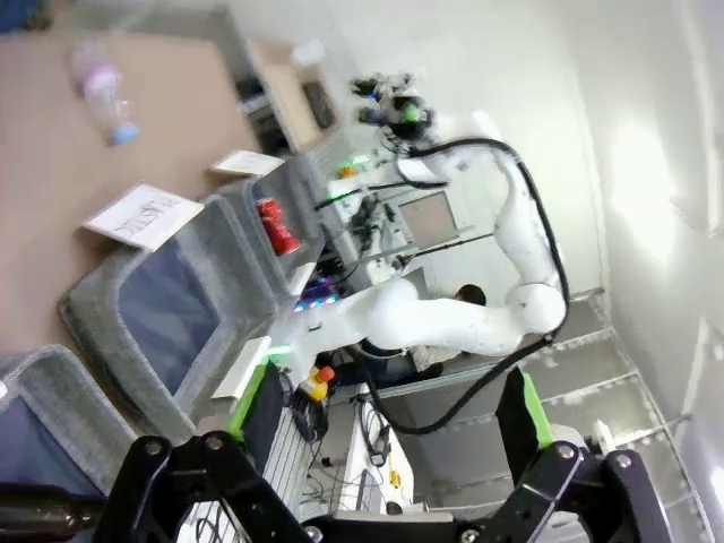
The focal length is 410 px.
Give the depth of the surface at (472, 79) relative to the camera.
A. 1.78 m B. 1.25 m C. 2.54 m D. 3.63 m
C.
Let me know the depth of the surface at (617, 389).
A. 1.74 m B. 2.60 m
B.
How far apart are the surface at (606, 247) and the surface at (617, 389) in real space, point to point?
A. 0.51 m B. 1.11 m
B.
